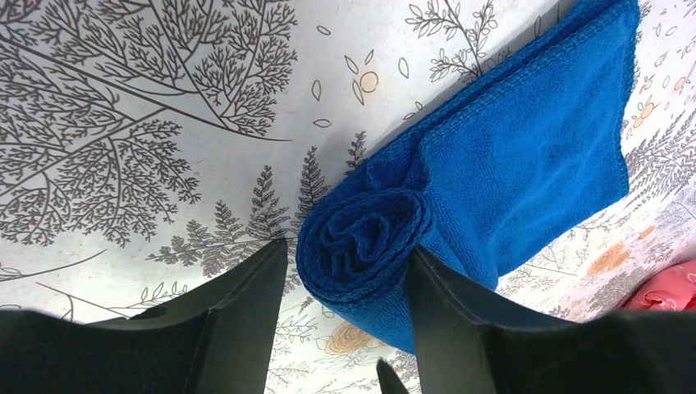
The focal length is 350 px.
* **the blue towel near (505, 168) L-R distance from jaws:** right by 7 centimetres
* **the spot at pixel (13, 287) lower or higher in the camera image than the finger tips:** lower
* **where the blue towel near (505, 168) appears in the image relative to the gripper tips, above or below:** above
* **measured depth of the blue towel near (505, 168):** 16 centimetres
